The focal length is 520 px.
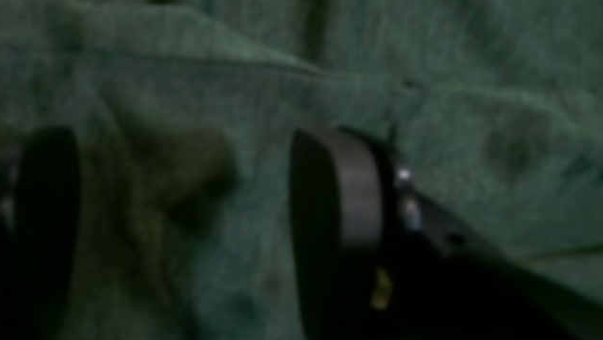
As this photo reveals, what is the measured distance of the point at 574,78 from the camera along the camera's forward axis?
0.584 feet

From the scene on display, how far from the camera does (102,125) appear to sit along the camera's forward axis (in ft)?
0.382

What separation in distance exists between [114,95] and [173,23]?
21 mm

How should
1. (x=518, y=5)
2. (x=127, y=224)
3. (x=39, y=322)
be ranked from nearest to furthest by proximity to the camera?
(x=39, y=322) < (x=127, y=224) < (x=518, y=5)

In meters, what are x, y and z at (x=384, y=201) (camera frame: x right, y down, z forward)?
(0.013, 0.005, 0.087)

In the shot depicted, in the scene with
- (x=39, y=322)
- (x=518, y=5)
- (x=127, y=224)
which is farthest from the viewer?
(x=518, y=5)

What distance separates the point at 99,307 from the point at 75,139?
43mm

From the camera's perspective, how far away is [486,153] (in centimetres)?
16.0

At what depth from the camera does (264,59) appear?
125 millimetres

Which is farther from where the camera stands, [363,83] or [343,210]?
[363,83]

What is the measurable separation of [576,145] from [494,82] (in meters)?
0.028

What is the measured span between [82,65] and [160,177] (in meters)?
0.032

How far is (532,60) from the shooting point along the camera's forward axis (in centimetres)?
17.1

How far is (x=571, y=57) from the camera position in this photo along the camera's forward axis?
0.583 ft

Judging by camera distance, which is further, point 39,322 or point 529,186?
point 529,186

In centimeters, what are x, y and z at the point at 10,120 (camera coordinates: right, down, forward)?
(-6.7, -1.2, 10.9)

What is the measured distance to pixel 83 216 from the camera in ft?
0.388

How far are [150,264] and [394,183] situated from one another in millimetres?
66

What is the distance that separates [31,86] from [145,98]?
0.026m

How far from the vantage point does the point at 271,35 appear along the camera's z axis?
137 mm

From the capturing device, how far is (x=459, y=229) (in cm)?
8.6

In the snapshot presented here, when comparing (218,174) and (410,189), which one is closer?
(410,189)

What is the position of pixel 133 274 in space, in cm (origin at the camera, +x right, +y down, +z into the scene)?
(-4.2, 2.6, 12.3)
